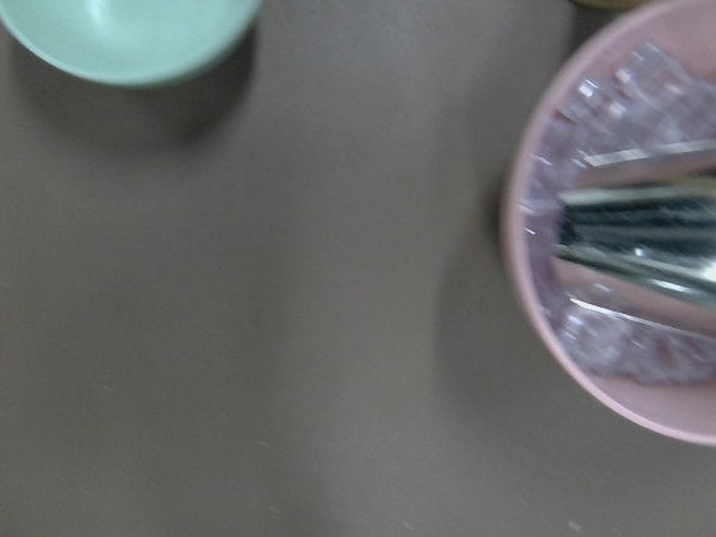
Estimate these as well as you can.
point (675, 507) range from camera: 337 mm.
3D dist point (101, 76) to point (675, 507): 388 mm.
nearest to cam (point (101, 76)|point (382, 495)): Point (101, 76).
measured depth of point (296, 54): 322 mm.
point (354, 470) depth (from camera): 325 mm.
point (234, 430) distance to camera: 321 mm.
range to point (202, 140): 319 mm.
